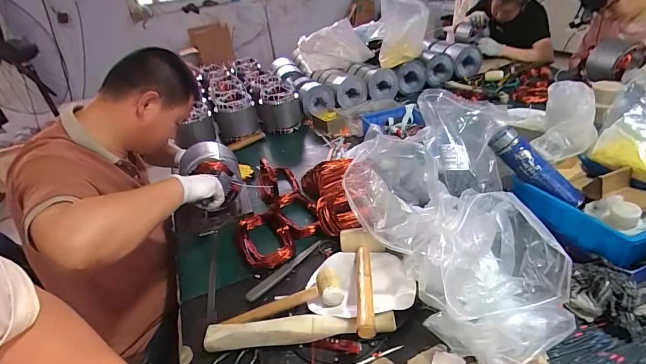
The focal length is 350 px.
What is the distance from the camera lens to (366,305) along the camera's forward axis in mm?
575

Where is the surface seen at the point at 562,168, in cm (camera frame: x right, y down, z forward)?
(60.7, -3.5, 88.2)

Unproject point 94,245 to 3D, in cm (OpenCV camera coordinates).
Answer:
(-35.2, 9.8, 53.9)

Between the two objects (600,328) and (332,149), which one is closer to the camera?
(600,328)

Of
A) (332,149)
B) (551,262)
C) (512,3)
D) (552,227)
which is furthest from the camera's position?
(512,3)

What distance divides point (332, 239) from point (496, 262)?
35.8 cm

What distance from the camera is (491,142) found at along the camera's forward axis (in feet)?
2.708

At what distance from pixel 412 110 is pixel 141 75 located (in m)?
0.920

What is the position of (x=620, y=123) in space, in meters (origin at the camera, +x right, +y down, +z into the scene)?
(0.697, -0.136, 0.816)

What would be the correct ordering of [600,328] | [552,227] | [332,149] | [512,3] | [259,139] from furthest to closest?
[512,3] > [259,139] > [332,149] > [552,227] > [600,328]

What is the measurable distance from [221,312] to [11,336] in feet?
1.478

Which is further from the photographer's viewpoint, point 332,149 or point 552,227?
point 332,149

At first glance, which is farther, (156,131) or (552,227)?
(156,131)

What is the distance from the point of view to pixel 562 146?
0.836m

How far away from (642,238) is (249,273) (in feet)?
2.535

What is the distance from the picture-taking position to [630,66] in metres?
1.314

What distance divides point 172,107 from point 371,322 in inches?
27.12

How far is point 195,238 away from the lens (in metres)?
0.958

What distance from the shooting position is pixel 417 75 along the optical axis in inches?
65.69

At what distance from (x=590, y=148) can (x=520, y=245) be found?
1.421 ft

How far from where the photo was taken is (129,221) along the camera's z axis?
1.951ft

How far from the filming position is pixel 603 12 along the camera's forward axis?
4.955 feet

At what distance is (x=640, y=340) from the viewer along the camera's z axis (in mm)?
582
